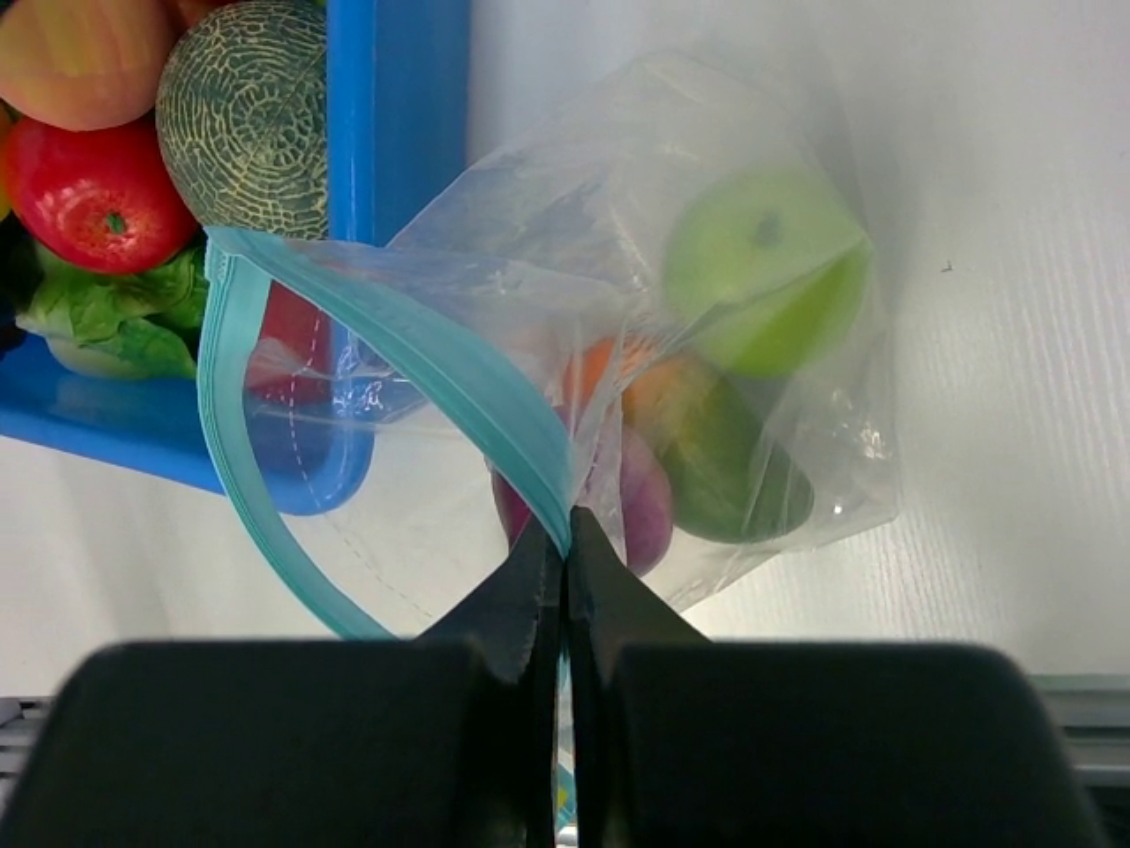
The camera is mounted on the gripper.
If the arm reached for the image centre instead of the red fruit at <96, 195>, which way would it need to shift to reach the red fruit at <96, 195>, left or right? left
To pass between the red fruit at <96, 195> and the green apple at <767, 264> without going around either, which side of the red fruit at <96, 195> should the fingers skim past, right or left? right
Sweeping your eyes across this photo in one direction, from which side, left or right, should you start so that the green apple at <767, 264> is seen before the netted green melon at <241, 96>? right
